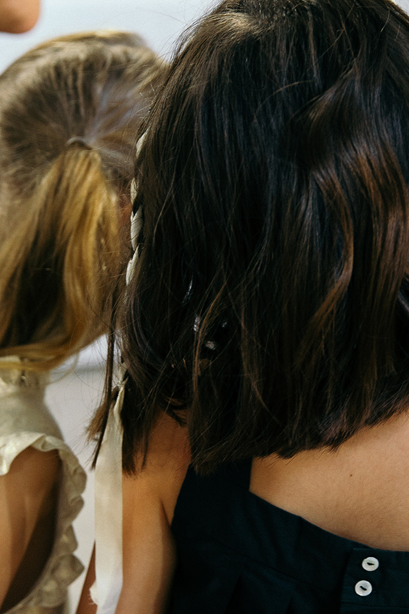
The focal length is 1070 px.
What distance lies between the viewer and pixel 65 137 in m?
0.88

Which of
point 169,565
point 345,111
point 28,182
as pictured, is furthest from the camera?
point 28,182

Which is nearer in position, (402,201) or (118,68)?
(402,201)

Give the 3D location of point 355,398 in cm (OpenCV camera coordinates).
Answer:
(9, 5, 61)

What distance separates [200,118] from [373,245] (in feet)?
0.39

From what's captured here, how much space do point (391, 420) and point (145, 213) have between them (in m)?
0.19

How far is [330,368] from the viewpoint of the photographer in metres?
0.60

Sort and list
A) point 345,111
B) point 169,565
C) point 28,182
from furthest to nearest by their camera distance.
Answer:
point 28,182
point 169,565
point 345,111

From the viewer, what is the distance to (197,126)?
1.97 ft

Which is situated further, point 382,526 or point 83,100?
point 83,100

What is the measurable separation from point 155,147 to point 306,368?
158 millimetres

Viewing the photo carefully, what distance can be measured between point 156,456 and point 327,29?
0.96 feet

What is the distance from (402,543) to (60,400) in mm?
760

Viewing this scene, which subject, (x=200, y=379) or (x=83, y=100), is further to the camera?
(x=83, y=100)

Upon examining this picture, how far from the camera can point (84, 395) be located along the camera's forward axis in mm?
1302

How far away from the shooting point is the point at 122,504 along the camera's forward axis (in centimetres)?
70

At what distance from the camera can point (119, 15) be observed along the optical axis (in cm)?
202

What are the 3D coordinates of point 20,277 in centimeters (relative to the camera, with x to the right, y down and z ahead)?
(-14, -2, 85)

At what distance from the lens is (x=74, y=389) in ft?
4.34

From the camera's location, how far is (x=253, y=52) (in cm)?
59

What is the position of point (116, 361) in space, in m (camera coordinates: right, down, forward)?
(-0.06, 0.04, 0.71)

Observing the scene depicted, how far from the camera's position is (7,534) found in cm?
77

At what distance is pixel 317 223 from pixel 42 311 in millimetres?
344
